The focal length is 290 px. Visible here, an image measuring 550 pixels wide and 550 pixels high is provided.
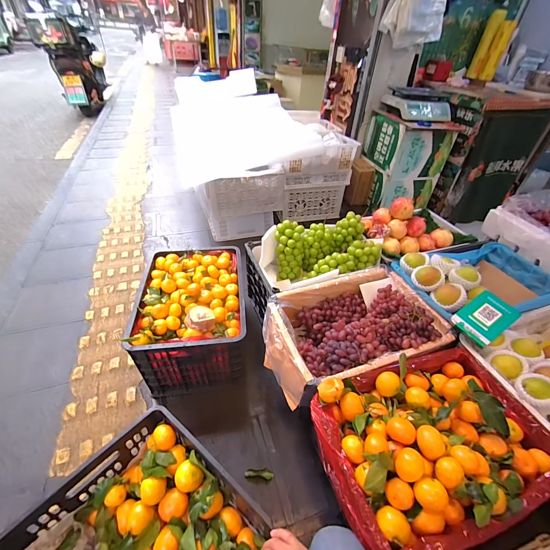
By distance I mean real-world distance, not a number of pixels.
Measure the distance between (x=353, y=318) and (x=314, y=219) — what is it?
105.7cm

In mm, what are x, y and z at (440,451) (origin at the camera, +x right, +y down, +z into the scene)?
(322, 343, 549)

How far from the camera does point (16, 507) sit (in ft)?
2.420

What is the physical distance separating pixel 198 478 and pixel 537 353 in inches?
35.82

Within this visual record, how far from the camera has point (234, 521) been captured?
23.10 inches

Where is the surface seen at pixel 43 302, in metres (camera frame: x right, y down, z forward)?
(-0.978, 0.117, 1.253)

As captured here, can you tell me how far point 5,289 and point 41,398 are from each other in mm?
660

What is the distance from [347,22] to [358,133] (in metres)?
0.675

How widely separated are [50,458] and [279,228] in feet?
3.274

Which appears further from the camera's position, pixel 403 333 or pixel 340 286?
pixel 340 286

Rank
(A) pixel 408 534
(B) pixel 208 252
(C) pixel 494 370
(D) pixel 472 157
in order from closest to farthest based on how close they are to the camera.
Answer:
(A) pixel 408 534 → (C) pixel 494 370 → (B) pixel 208 252 → (D) pixel 472 157

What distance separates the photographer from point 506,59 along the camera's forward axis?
2022 mm

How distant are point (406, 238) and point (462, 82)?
146.5 cm

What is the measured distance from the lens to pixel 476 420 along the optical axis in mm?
637

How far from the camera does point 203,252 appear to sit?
1.147m

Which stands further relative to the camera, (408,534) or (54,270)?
(54,270)

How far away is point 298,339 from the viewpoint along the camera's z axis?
3.178 feet

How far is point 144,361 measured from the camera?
84.1 cm

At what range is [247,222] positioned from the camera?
168.1 cm

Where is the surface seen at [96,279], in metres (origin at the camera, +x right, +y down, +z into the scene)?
(-0.827, 0.020, 1.370)

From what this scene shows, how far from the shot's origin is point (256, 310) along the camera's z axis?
1253 millimetres

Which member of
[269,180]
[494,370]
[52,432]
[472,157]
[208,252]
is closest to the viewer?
[494,370]
